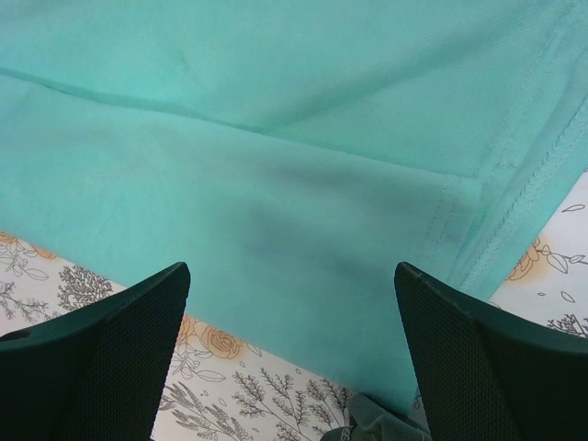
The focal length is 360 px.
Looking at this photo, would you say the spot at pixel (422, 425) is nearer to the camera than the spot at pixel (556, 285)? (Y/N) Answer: N.
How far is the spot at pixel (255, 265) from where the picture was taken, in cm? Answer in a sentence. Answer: The spot at pixel (255, 265) has a depth from the camera of 21.3 cm.
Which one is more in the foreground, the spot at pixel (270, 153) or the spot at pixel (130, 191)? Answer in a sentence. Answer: In the comparison between the spot at pixel (270, 153) and the spot at pixel (130, 191), the closer to the camera is the spot at pixel (270, 153).
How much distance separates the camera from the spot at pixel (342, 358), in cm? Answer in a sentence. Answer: As far as I can tell, the spot at pixel (342, 358) is 21.2 cm from the camera.
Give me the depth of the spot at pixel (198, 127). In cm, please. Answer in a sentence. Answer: In camera coordinates, the spot at pixel (198, 127) has a depth of 20.1 cm.
